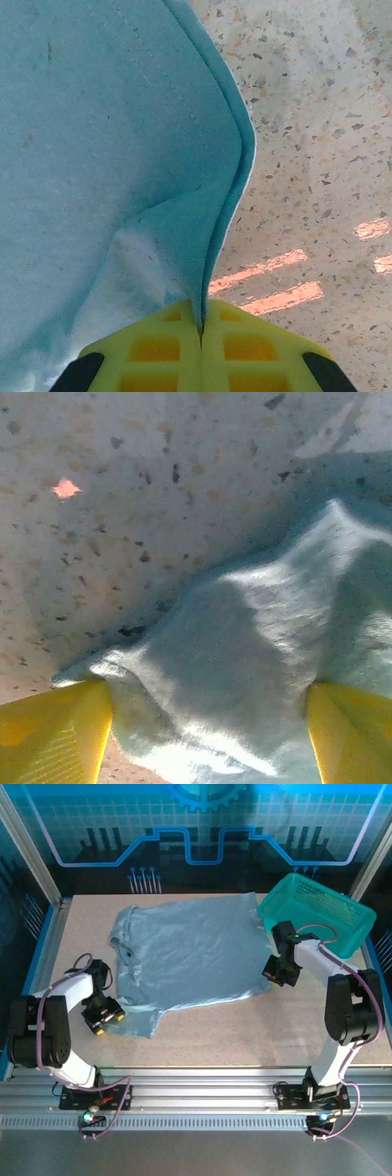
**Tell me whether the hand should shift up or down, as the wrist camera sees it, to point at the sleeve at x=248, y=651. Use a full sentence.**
In the wrist camera frame, the gripper points at the sleeve at x=248, y=651 by going up.

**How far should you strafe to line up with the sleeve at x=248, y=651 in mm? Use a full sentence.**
The arm's lateral step to align the jaws with the sleeve at x=248, y=651 is 9 mm right.

